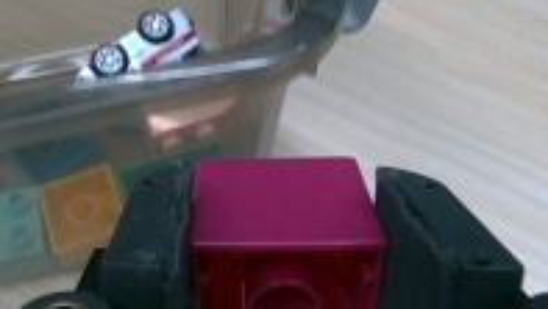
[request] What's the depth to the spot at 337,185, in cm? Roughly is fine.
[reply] ~11 centimeters.
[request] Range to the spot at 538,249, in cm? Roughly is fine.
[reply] ~27 centimeters.
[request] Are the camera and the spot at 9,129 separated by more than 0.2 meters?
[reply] No.
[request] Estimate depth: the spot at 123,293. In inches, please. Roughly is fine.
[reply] ~3 inches.
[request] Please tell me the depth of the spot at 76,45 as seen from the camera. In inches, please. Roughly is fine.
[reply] ~13 inches.
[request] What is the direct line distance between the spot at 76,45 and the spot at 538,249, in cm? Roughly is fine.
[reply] ~25 centimeters.
